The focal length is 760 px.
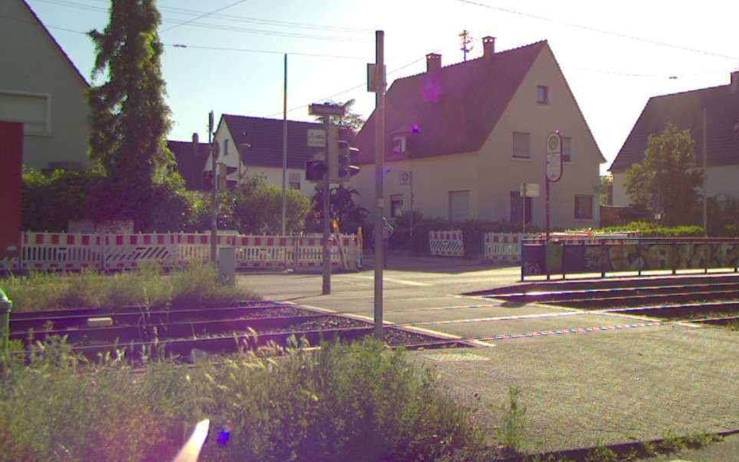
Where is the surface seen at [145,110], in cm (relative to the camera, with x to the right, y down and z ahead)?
(-699, -363, 2342)

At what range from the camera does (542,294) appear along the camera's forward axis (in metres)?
13.6

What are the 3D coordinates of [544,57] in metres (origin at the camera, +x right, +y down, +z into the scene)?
(9.54, -9.11, 41.20)

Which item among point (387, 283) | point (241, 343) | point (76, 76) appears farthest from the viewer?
point (76, 76)

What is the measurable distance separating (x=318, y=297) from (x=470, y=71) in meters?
33.2

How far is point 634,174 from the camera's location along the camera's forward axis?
48.9 metres

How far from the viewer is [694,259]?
22269 millimetres

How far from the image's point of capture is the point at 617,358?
752 cm

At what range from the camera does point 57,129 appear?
27.9 metres

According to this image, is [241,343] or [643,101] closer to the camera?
[241,343]

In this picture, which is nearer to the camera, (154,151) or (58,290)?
(58,290)

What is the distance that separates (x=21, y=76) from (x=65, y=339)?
21.4 meters

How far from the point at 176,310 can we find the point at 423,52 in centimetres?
3843

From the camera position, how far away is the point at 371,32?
5373mm

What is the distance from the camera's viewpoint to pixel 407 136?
4361 centimetres

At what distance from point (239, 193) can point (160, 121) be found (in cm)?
485

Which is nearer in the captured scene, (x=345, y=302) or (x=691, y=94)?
(x=345, y=302)

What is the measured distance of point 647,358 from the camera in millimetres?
7610

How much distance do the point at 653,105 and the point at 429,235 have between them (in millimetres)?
35095

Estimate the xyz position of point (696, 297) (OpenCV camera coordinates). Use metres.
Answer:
(5.77, 1.13, 13.52)

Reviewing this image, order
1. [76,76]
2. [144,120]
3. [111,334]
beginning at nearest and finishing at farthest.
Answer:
[111,334] → [144,120] → [76,76]

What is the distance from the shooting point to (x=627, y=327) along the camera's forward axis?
9483 mm

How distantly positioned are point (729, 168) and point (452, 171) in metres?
22.8
